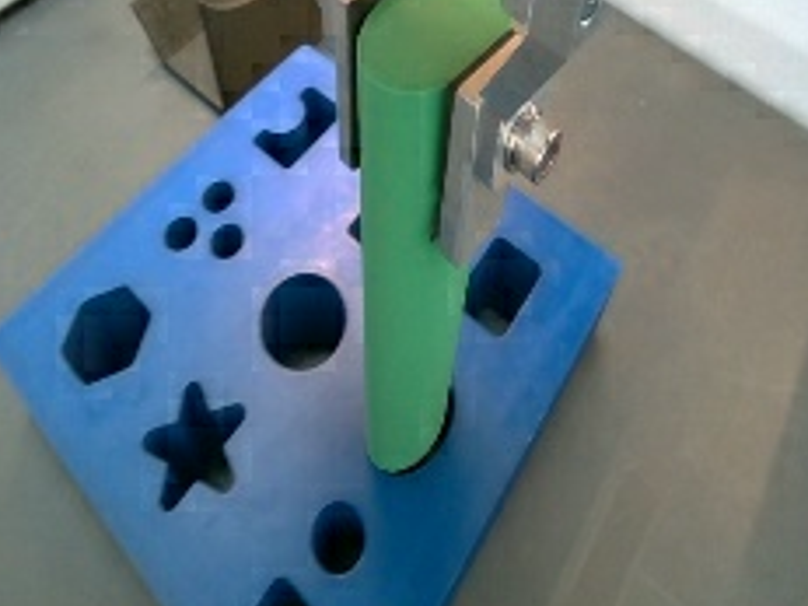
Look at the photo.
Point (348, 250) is 4.9 cm above the table.
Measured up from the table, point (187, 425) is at 4.0 cm.
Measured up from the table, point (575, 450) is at 0.0 cm.
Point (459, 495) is 4.9 cm above the table.
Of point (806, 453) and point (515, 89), point (515, 89) is higher.
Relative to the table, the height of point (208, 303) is 4.9 cm.
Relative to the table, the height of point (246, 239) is 4.9 cm.
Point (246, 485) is 4.9 cm above the table.
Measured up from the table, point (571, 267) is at 4.9 cm.
